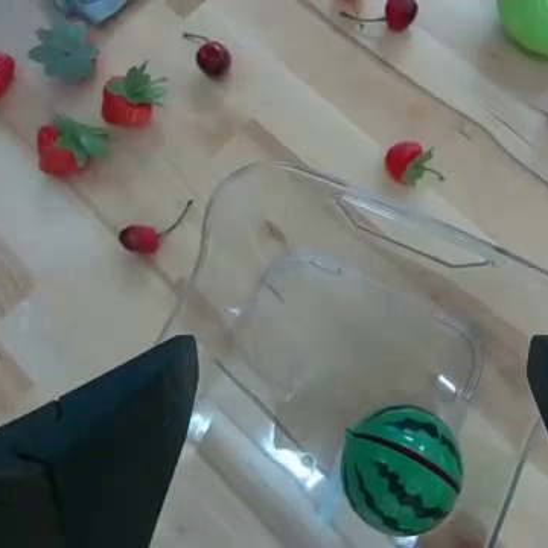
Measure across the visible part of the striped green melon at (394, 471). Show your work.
Actual size ≈ 5.8 cm
Endpoints: (341, 471), (461, 471)
Apparent size = 461 - 341 = 120 px
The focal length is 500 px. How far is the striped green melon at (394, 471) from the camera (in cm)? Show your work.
Depth = focal length * actual size / apparent size = 500 * 5.8 / 120 = 24.2 cm
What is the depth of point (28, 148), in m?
0.343
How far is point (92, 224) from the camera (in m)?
0.328
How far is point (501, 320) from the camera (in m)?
0.305
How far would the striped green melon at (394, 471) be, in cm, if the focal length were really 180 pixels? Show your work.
Depth = focal length * actual size / apparent size = 180 * 5.8 / 120 = 8.7 cm
